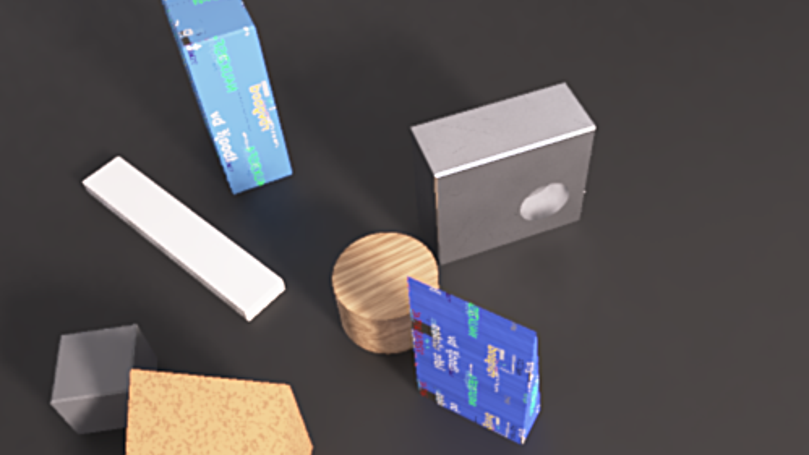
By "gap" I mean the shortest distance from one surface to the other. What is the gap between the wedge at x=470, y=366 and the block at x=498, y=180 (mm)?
47 mm

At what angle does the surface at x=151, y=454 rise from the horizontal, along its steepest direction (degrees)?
40°

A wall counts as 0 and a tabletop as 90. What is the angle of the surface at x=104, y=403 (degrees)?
1°

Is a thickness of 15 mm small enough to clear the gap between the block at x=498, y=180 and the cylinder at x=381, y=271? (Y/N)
N

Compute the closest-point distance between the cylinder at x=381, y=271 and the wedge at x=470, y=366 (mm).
12 mm

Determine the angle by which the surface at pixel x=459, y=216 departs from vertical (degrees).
0°

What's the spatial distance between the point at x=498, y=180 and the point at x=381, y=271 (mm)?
59 mm

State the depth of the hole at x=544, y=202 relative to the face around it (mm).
13 mm

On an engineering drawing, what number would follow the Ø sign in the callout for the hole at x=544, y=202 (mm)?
23 mm

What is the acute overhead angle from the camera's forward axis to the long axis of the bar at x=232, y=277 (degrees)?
44°

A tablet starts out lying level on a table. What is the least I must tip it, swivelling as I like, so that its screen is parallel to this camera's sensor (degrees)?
38°

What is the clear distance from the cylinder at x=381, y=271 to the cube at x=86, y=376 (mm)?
76 mm

